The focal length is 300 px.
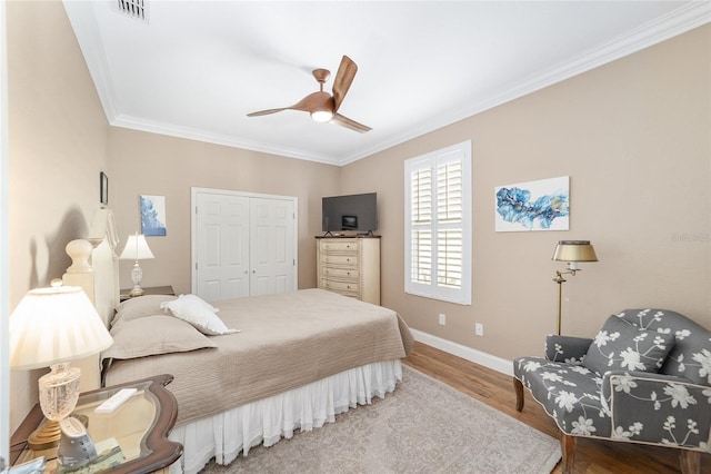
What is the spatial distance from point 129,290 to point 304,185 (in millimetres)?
2760

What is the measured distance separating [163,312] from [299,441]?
4.38 feet

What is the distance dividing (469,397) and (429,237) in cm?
181

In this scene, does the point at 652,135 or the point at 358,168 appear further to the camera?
the point at 358,168

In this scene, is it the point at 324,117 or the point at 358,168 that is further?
the point at 358,168

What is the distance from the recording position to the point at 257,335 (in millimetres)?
2057

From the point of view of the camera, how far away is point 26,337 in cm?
84

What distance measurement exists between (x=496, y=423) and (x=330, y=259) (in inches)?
116

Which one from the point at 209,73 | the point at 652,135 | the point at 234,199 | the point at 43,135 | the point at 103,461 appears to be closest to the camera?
the point at 103,461

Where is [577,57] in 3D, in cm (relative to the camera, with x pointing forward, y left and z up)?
(238, -177, 143)

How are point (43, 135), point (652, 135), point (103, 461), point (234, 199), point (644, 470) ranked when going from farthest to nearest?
point (234, 199) → point (652, 135) → point (644, 470) → point (43, 135) → point (103, 461)

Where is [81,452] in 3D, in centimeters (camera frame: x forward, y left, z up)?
(84, 77, -61)

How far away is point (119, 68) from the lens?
8.16 feet

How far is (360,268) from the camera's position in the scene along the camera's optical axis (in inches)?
167

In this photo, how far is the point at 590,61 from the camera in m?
2.36

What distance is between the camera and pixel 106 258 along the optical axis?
2012mm

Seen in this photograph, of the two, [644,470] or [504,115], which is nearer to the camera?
[644,470]

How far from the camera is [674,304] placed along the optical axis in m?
2.00

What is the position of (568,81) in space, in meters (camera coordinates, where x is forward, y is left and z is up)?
(2.52, -1.79, 1.31)

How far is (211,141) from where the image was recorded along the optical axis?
410 centimetres

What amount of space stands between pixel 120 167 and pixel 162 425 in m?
3.57

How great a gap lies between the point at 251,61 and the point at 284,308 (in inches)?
83.4

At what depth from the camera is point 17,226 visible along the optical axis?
1056mm
